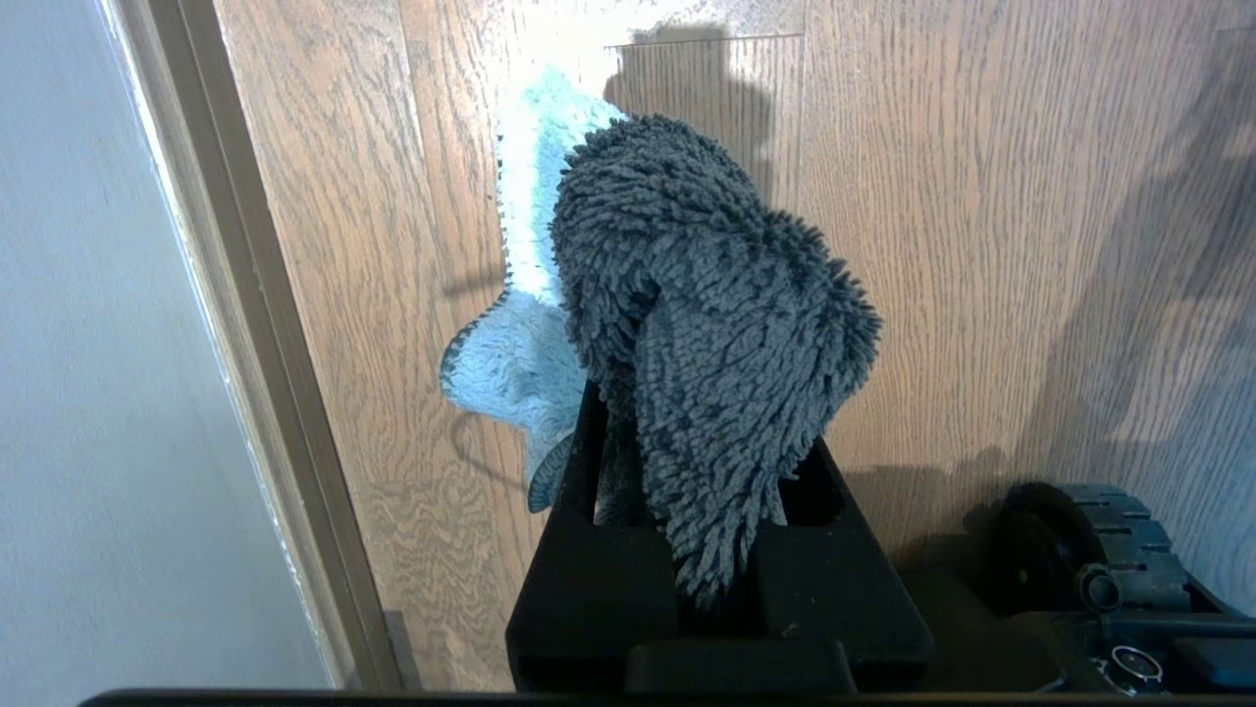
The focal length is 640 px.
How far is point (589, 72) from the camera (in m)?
0.410
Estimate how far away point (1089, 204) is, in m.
0.437
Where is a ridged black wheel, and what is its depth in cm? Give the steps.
Location: (1071, 526)
Endpoints: (990, 549), (1169, 546)
Size in pixels = sqrt((1169 - 990)^2 + (549 - 546)^2) = 179 px
True size: about 12.4 cm
Distance = focal length * true size / size in pixels = 640 * 12.4 / 179 = 44.3 cm
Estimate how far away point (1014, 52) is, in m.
0.393
